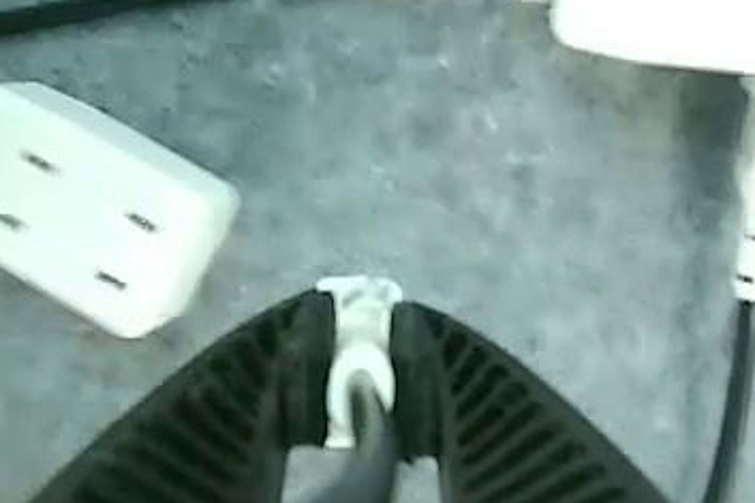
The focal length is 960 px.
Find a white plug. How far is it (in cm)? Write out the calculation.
Location: (99, 219)
Edges: (21, 280), (110, 119)
Apparent size = sqrt((110 - 21)**2 + (280 - 119)**2) = 184 px
True size ~ 3.2 cm
Distance = focal length * true size / apparent size = 960 * 3.2 / 184 = 16.7 cm
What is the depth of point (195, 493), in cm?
9.3
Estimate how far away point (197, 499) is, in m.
0.092
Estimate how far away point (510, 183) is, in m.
0.180
